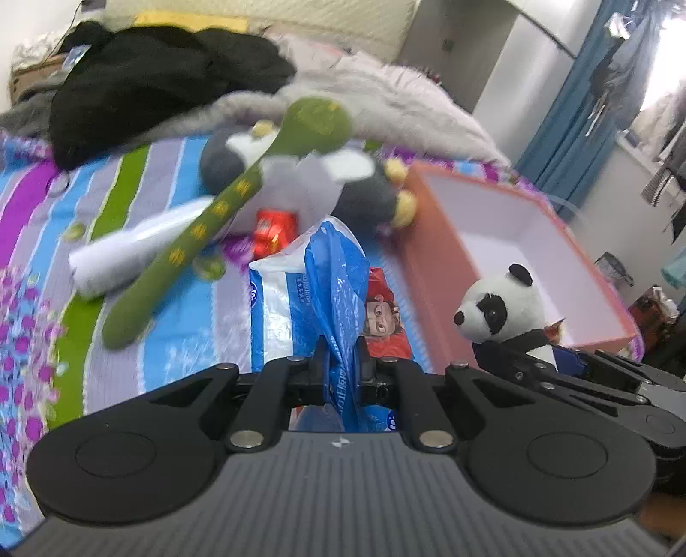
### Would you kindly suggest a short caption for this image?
Gripper at work over a colourful, cluttered bed

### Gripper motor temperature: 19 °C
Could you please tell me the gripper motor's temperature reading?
19 °C

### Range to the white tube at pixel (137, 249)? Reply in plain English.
From where the picture was taken, the white tube at pixel (137, 249) is about 11.9 inches away.

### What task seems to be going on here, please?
Picking up a plastic bag from a bed

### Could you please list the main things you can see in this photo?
A gripper holding a blue and white plastic bag, a long green plush stick, a white roll, plush toys, a red packet, an open box and bedding on a striped bed.

